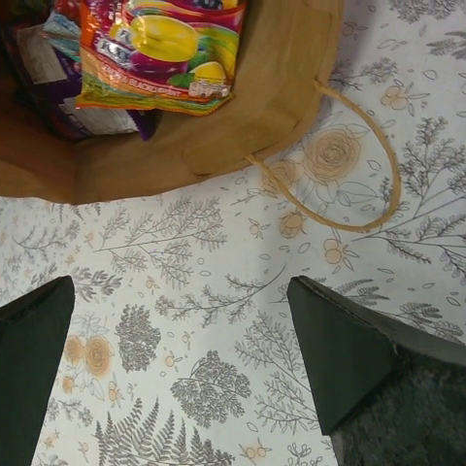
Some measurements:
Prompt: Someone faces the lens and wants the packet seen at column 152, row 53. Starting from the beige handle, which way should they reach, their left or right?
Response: Right

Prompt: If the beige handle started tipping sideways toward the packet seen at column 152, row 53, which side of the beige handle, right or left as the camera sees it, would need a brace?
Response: Left

